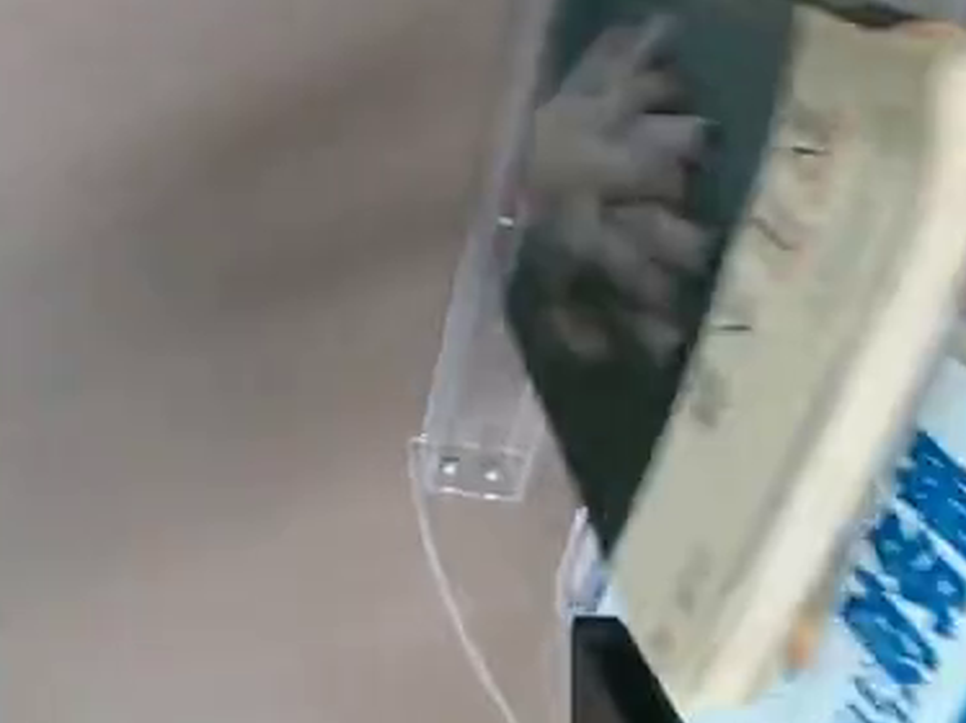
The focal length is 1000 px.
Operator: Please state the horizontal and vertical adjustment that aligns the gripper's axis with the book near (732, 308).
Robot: right: 10.0cm, up: 3.7cm
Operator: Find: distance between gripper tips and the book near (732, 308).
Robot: 13.6cm
